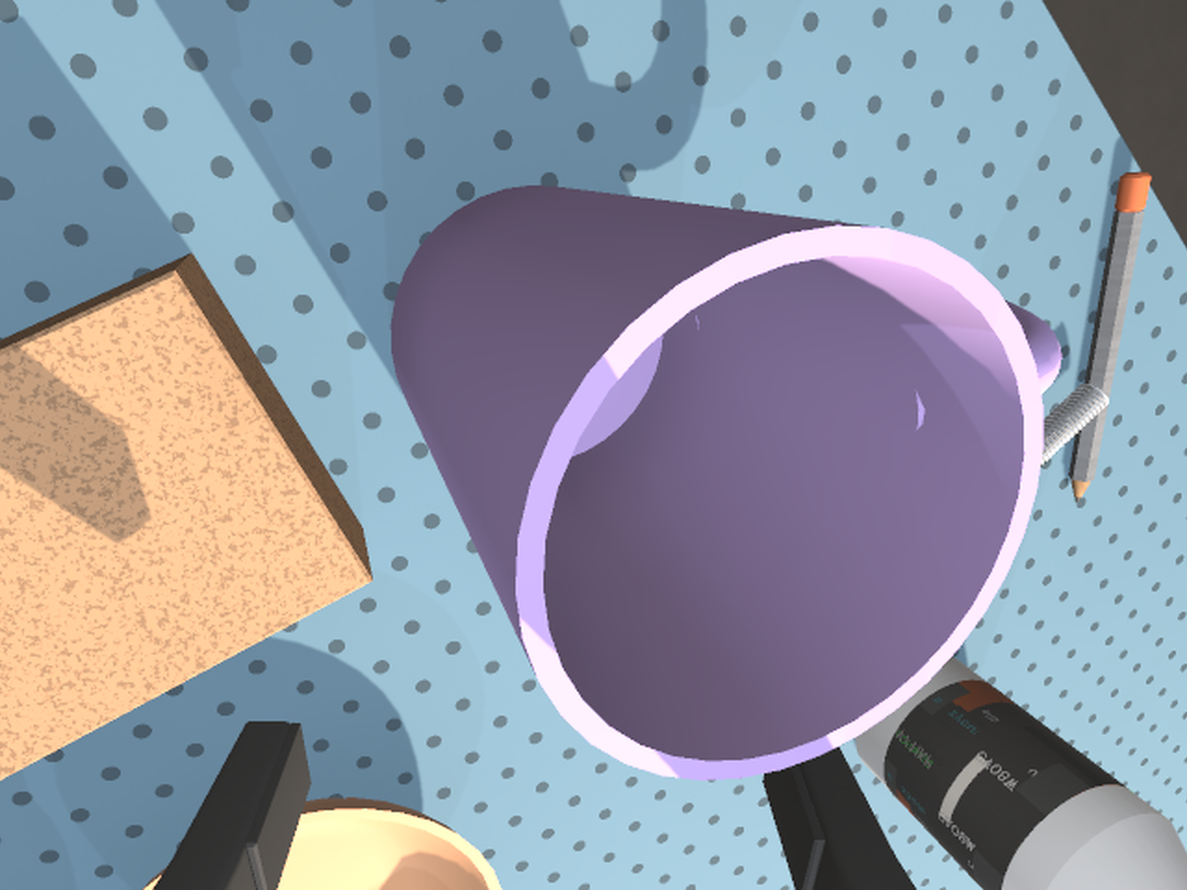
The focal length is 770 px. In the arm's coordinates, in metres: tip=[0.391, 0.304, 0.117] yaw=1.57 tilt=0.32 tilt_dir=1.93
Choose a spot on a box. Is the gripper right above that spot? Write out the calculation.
Box: at (32, 555)
Where the gripper would land: (462, 567)
Error right in the picture ~ -0.085 m
Error up in the picture ~ 0.031 m
Picture right, in the arm's axes = (cos(yaw), sin(yaw)) = (cos(1.57), sin(1.57)) = (0.001, 1.000)
Picture up, in the arm's axes = (-sin(yaw), cos(yaw)) = (-1.000, 0.001)
Move = error right * picture right + error up * picture up = -0.085 * (0.001, 1.000) + 0.031 * (-1.000, 0.001) = (-0.031, -0.085) m
Goal = tip + move = (0.391, 0.304) + (-0.031, -0.085) = (0.360, 0.219) m
Length of the move = sqrt((-0.031)**2 + (-0.085)**2) = 0.090 m
Lined up (within 0.02 m)? 0.090 >= 0.02, so no
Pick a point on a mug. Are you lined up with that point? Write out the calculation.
Mug: at (722, 460)
Where the gripper would land: (462, 567)
Error right in the picture ~ 0.047 m
Error up in the picture ~ 0.043 m
Picture right, in the arm's axes = (cos(yaw), sin(yaw)) = (cos(1.57), sin(1.57)) = (0.001, 1.000)
Picture up, in the arm's axes = (-sin(yaw), cos(yaw)) = (-1.000, 0.001)
Move = error right * picture right + error up * picture up = 0.047 * (0.001, 1.000) + 0.043 * (-1.000, 0.001) = (-0.043, 0.047) m
Goal = tip + move = (0.391, 0.304) + (-0.043, 0.047) = (0.348, 0.351) m
Length of the move = sqrt((-0.043)**2 + 0.047**2) = 0.064 m
Lined up (within 0.02 m)? 0.064 >= 0.02, so no
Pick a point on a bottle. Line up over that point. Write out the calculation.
Bottle: at (1017, 794)
Where the gripper would land: (462, 567)
Error right in the picture ~ 0.149 m
Error up in the picture ~ -0.069 m
Picture right, in the arm's axes = (cos(yaw), sin(yaw)) = (cos(1.57), sin(1.57)) = (0.001, 1.000)
Picture up, in the arm's axes = (-sin(yaw), cos(yaw)) = (-1.000, 0.001)
Move = error right * picture right + error up * picture up = 0.149 * (0.001, 1.000) + (-0.069) * (-1.000, 0.001) = (0.069, 0.149) m
Goal = tip + move = (0.391, 0.304) + (0.069, 0.149) = (0.460, 0.453) m
Length of the move = sqrt(0.069**2 + 0.149**2) = 0.164 m
Lined up before the move (within 0.02 m)? 0.164 >= 0.02, so no
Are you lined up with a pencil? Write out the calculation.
Pencil: at (1110, 319)
Where the gripper would land: (462, 567)
Error right in the picture ~ 0.204 m
Error up in the picture ~ 0.057 m
Picture right, in the arm's axes = (cos(yaw), sin(yaw)) = (cos(1.57), sin(1.57)) = (0.001, 1.000)
Picture up, in the arm's axes = (-sin(yaw), cos(yaw)) = (-1.000, 0.001)
Move = error right * picture right + error up * picture up = 0.204 * (0.001, 1.000) + 0.057 * (-1.000, 0.001) = (-0.057, 0.204) m
Goal = tip + move = (0.391, 0.304) + (-0.057, 0.204) = (0.334, 0.508) m
Length of the move = sqrt((-0.057)**2 + 0.204**2) = 0.212 m
Lined up (within 0.02 m)? 0.212 >= 0.02, so no
